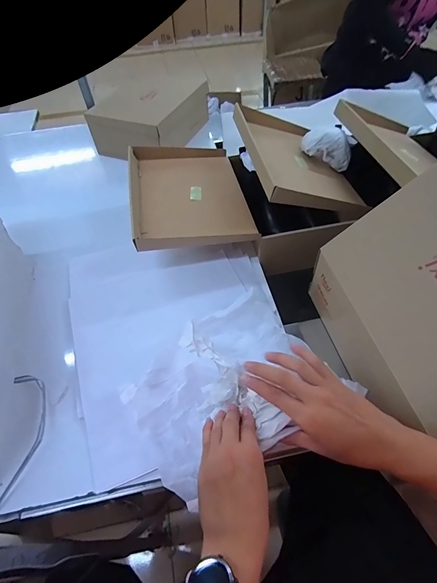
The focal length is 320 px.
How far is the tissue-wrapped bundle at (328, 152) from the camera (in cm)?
77.4
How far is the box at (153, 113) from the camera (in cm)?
107.8
